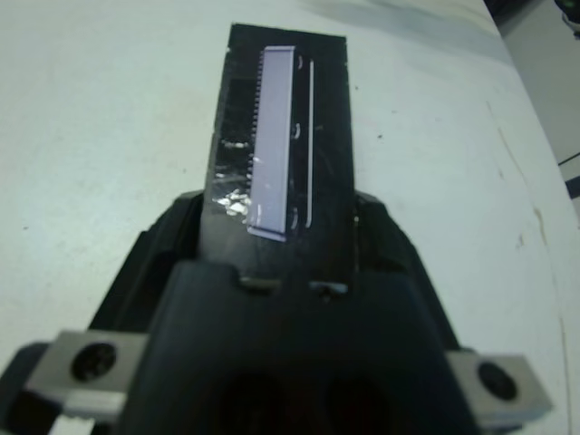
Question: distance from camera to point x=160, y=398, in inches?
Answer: Looks like 1.5 inches.

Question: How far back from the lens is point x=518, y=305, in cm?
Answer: Somewhere near 14.9 centimetres.

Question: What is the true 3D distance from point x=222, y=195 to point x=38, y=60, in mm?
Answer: Roughly 161 millimetres.

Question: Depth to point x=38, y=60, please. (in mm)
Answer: I'd estimate 156 millimetres.

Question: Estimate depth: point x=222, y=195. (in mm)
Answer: Somewhere near 100 millimetres.

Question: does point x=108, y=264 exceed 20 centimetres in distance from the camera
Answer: Nope

